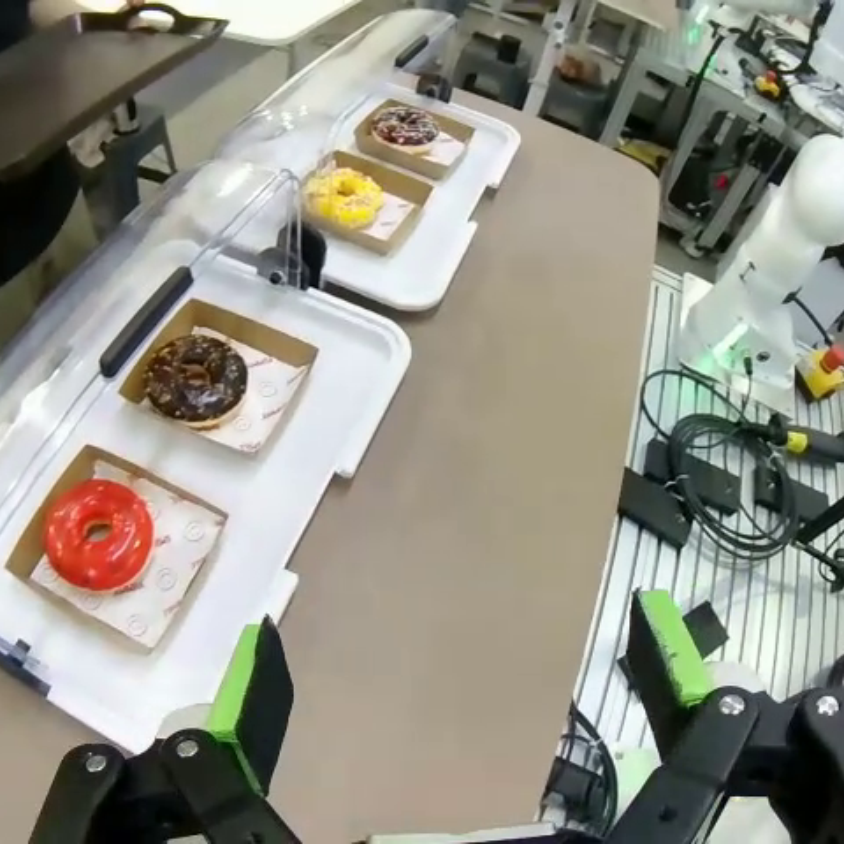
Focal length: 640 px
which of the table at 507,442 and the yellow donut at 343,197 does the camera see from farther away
the yellow donut

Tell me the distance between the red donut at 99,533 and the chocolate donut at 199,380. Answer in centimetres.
approx. 16.3 cm

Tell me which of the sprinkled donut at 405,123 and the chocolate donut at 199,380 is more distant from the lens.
the sprinkled donut

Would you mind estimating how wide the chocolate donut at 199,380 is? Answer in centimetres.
approx. 9.5 cm

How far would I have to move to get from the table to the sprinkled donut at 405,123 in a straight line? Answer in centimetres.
approx. 49.4 cm

